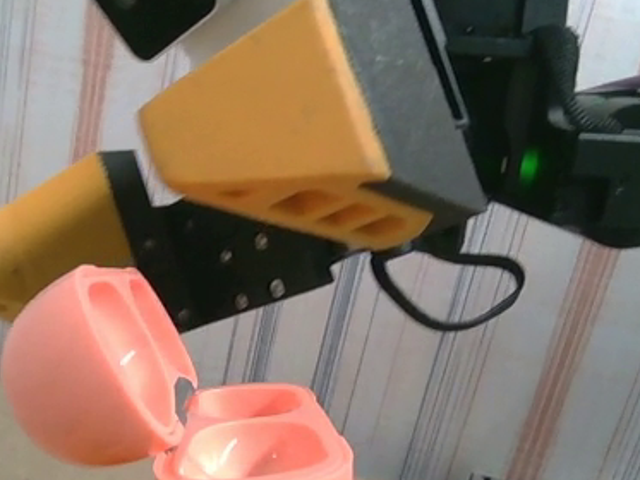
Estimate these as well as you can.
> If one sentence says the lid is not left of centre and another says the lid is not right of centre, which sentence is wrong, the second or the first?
the first
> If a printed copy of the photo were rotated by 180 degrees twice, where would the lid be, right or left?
left
